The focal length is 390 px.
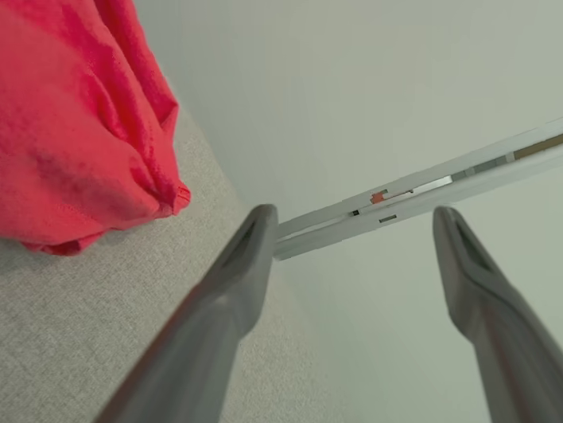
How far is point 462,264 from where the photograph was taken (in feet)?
0.27

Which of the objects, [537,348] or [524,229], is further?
[524,229]

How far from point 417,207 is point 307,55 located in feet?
1.15

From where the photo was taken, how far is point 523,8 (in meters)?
0.56

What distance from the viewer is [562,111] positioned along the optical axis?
61.2 cm

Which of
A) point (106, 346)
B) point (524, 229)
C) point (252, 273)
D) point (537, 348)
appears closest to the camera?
point (537, 348)

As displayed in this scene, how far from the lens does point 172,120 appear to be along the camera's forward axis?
10.34 inches

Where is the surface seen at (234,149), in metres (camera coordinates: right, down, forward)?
(-0.087, -0.118, 0.755)

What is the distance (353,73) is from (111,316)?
0.56 meters

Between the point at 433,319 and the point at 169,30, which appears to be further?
the point at 433,319

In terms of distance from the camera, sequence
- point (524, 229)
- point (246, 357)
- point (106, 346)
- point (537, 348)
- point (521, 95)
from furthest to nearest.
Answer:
point (524, 229) > point (521, 95) > point (246, 357) > point (106, 346) > point (537, 348)

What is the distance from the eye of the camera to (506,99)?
626 millimetres

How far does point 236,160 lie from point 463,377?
70.9cm

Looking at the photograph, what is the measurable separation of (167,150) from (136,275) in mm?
91

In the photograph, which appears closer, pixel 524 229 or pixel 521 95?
pixel 521 95

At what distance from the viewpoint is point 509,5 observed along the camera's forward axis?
56.9cm

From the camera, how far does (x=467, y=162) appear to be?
26.92 inches

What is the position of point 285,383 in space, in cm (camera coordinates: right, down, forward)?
(0.5, 16.9, 39.2)

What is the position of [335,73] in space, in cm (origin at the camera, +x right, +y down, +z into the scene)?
(9.4, -24.1, 66.7)

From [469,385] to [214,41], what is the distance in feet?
2.99

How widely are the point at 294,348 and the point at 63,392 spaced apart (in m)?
0.28

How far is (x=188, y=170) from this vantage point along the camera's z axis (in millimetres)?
382

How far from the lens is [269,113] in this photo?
2.350 ft
